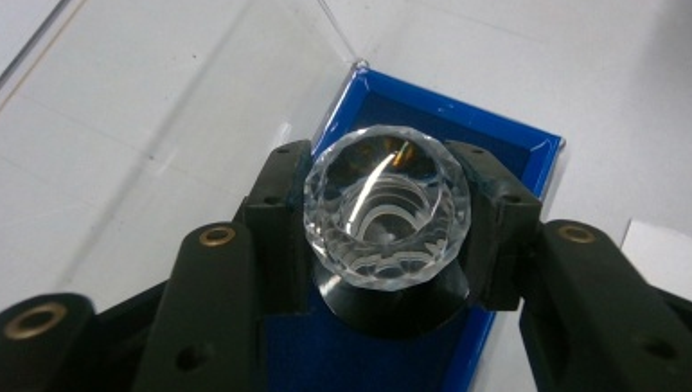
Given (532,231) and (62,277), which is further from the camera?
(62,277)

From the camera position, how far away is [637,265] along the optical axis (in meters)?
0.14

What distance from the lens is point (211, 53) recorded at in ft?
0.62

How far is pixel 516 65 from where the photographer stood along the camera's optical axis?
168mm

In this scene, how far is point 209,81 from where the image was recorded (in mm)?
184

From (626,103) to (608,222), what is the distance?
52 mm

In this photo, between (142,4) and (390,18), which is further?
(142,4)

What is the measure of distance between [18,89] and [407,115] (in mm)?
192

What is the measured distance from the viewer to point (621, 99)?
0.16 metres

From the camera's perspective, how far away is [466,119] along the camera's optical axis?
14.8 centimetres

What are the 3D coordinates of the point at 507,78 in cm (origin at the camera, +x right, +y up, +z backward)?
(7.0, 5.1, -16.7)

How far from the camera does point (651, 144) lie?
15.1 cm

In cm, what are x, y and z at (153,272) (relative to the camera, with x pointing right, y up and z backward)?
(-7.8, -3.1, -16.1)

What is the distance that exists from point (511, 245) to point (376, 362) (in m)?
0.07

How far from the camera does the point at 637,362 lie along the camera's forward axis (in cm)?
4.9

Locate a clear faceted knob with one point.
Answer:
(387,195)

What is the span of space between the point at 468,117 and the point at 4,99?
0.721 ft

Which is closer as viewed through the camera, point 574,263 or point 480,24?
point 574,263
